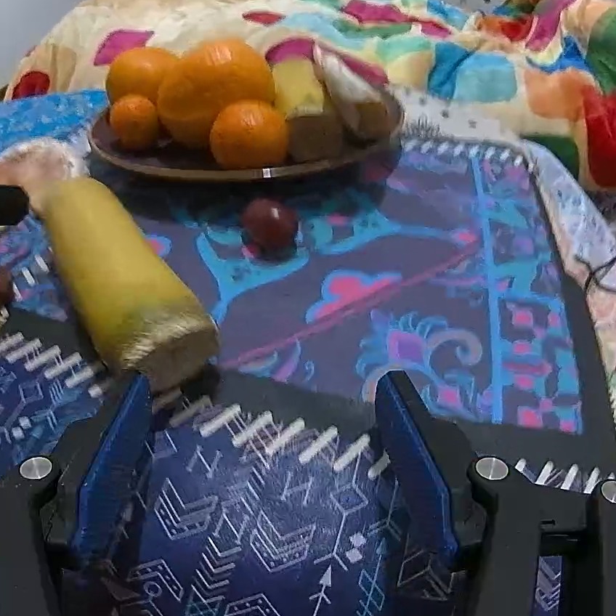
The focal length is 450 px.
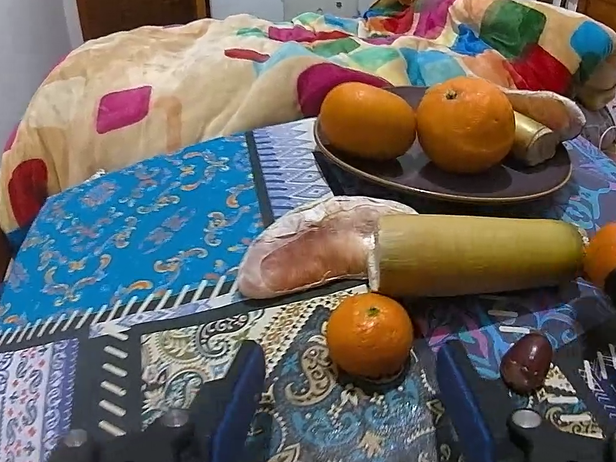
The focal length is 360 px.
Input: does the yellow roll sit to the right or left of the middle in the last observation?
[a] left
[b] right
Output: [b]
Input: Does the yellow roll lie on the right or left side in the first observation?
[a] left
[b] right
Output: [a]
